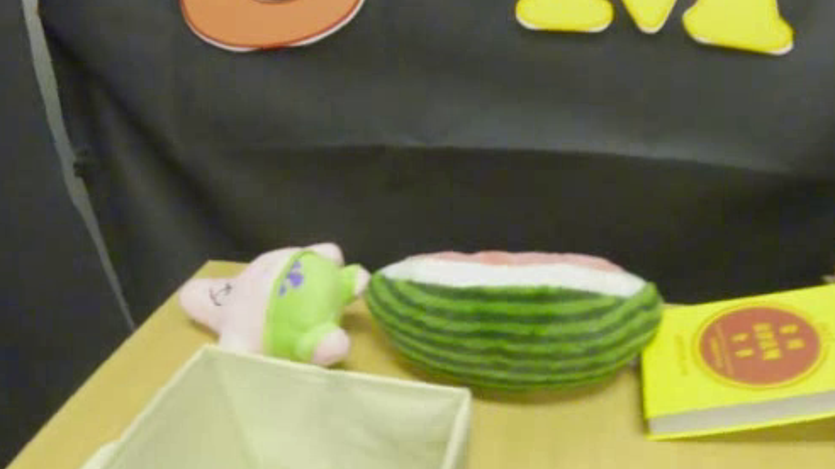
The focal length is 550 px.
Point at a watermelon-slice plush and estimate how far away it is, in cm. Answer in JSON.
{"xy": [501, 320], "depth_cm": 46.3}
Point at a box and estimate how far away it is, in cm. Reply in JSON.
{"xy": [258, 422], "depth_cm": 36.3}
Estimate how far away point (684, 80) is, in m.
0.548
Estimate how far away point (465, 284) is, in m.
0.470
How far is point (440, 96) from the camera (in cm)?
62.7
